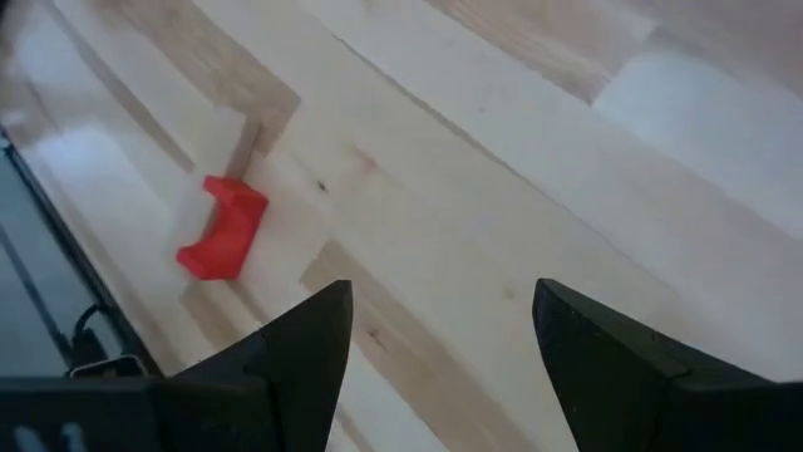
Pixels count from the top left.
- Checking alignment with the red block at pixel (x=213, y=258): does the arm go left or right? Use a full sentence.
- With respect to the fingers, the red block at pixel (x=213, y=258) is located on the left.
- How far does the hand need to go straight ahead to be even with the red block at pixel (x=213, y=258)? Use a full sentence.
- The fingertips would come level with the red block at pixel (x=213, y=258) after a forward move of 14.5 cm.
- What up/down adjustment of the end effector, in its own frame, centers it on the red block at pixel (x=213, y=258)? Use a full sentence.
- In the tool frame, the vertical correction needed to align with the red block at pixel (x=213, y=258) is 5.4 cm down.
